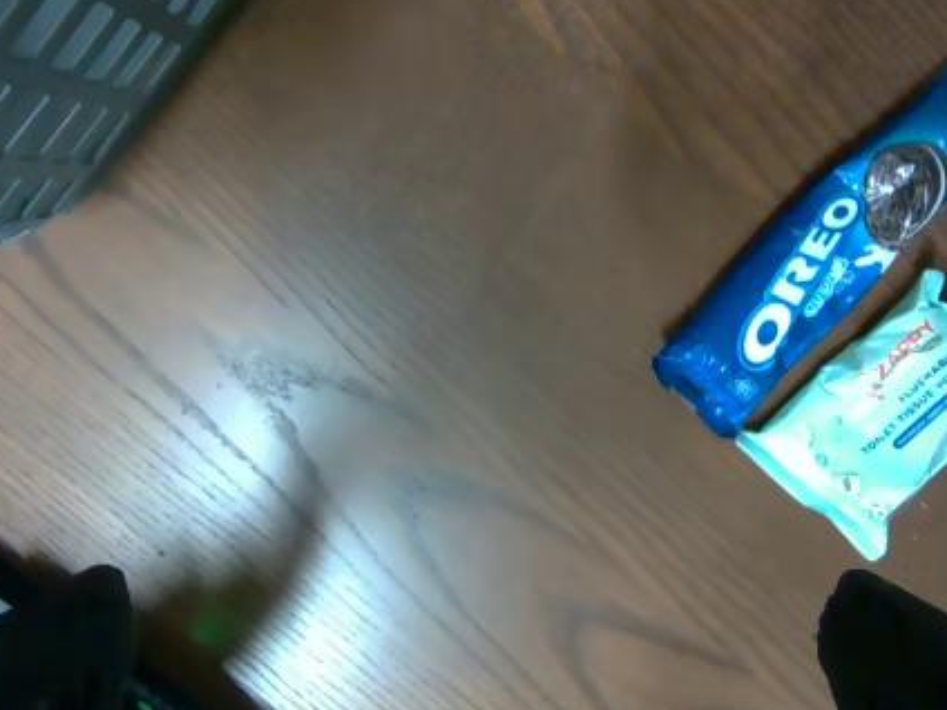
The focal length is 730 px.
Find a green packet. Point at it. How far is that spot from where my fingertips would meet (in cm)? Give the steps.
Where the fingertips would meet: at (464, 610), depth ≈ 9.5 cm
Green packet: at (930, 382), depth ≈ 32.2 cm
Forward = object depth - fingertip depth = 32.2 - 9.5 = 22.7 cm
Right of the fingertips ≈ 20.6 cm
Down from the fingertips ≈ -2.1 cm
Distance = √(forward² + right² + down²) = √(22.7² + 20.6² + (-2.1)²) = 30.7 cm
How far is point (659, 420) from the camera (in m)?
0.369
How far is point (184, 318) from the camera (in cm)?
36.5
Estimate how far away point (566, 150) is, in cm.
35.0
